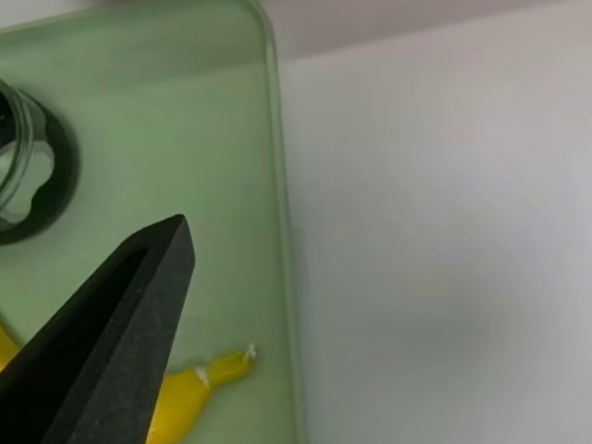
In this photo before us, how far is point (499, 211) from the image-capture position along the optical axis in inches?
12.99

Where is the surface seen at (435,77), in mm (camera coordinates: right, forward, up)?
(65, 356, 67)

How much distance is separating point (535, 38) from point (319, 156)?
0.373 ft

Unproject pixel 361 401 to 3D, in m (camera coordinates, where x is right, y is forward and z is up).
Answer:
(0.029, 0.328, -0.078)

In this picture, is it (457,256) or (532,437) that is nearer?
(532,437)

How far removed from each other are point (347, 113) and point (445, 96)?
47 millimetres

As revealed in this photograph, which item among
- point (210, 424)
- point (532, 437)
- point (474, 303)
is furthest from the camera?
point (210, 424)

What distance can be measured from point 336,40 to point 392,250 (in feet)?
0.356

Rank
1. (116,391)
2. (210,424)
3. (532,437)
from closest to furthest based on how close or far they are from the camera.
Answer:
(116,391) < (532,437) < (210,424)

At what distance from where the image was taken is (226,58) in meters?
0.389

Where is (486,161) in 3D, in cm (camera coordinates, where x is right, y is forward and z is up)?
(8.5, 33.8, 2.7)

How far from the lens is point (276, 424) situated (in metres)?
0.336

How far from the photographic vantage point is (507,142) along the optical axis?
33.7 cm

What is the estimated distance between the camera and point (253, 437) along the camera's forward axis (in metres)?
0.338

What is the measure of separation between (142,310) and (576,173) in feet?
0.870

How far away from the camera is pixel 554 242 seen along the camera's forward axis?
318 mm

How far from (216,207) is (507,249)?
0.138 metres

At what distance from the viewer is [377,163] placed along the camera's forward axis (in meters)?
0.355

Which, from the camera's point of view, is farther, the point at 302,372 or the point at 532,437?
the point at 302,372

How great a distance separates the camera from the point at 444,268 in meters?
0.331

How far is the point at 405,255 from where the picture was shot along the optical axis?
33.9cm

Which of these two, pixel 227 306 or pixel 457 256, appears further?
pixel 227 306

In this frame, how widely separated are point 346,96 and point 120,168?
0.383 feet
